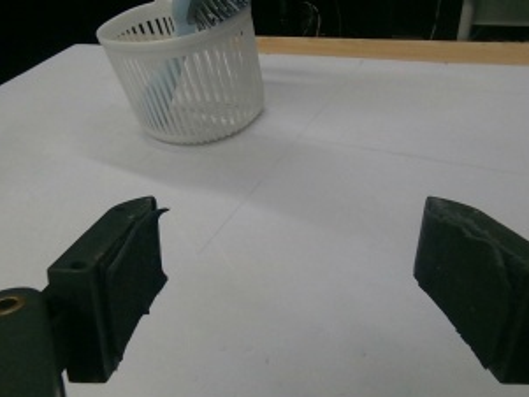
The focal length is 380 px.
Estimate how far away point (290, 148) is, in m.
0.304
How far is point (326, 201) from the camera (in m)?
0.253
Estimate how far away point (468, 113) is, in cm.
29.5
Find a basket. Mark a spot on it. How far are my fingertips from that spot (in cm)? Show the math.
Where the fingertips would meet: pixel (287, 240), depth ≈ 11.2 cm
Basket: pixel (188, 74), depth ≈ 28.3 cm
Ahead = object depth − fingertip depth = 28.3 − 11.2 = 17.1 cm
Right of the fingertips ≈ -5.9 cm
Down from the fingertips ≈ -11.0 cm
Straight-line distance = √(ahead² + right² + down²) = √(17.1² + (-5.9)² + (-11.0)²) = 21.2 cm
